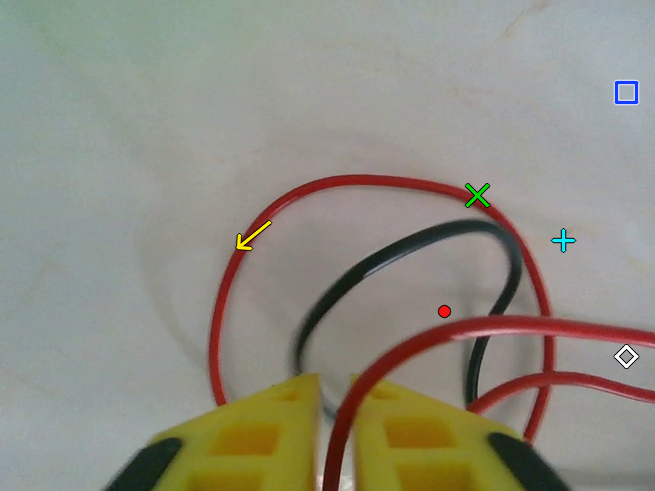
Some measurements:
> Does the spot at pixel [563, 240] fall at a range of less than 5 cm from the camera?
no
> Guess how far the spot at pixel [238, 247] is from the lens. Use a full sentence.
The distance from the camera to the spot at pixel [238, 247] is 12.0 cm.
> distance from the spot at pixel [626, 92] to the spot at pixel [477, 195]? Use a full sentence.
The distance separating the spot at pixel [626, 92] and the spot at pixel [477, 195] is roughly 5.9 cm.
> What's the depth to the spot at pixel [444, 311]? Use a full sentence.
Along the camera's viewing axis, the spot at pixel [444, 311] is 12.2 cm out.
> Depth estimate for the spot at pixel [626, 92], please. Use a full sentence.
The spot at pixel [626, 92] lies at roughly 12.7 cm from the camera.
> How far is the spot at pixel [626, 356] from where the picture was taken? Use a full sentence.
The spot at pixel [626, 356] sits 12.4 cm from the camera.
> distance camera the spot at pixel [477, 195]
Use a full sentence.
The depth of the spot at pixel [477, 195] is 12.4 cm.
